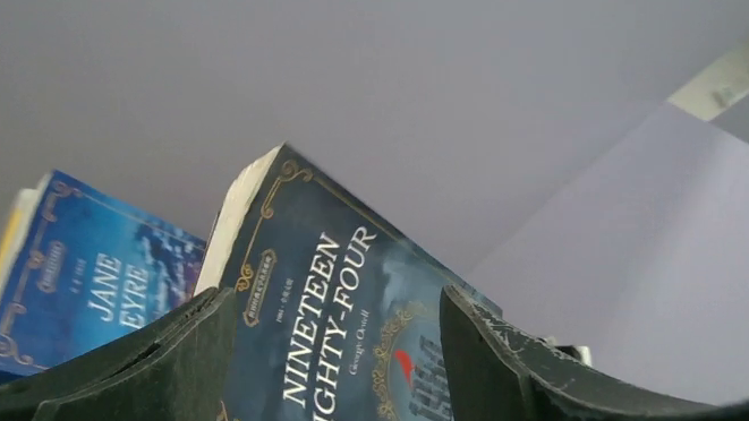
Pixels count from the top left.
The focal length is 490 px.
fingertips → the book seen at 335,405	97 mm.
